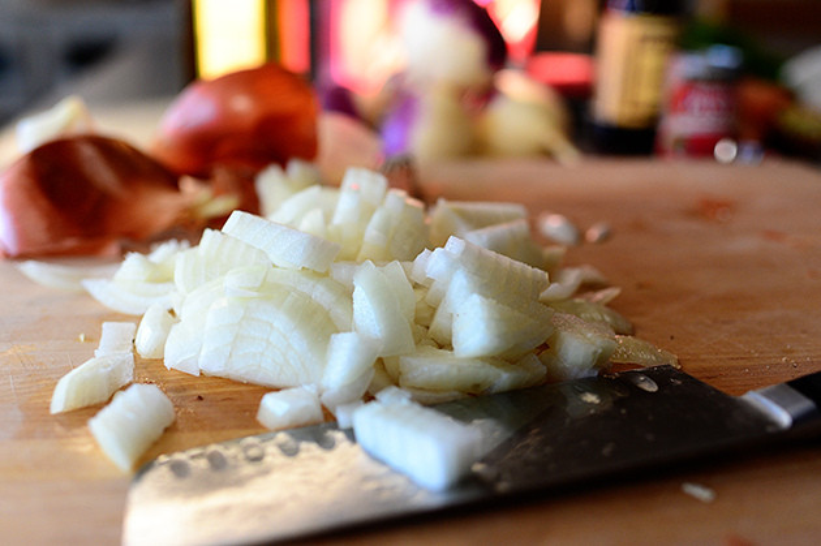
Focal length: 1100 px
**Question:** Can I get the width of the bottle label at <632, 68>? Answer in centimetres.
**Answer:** 5.5 cm

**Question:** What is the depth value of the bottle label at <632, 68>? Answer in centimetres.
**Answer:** 87.0 cm

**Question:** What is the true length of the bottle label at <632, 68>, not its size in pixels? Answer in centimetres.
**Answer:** 9.0 cm

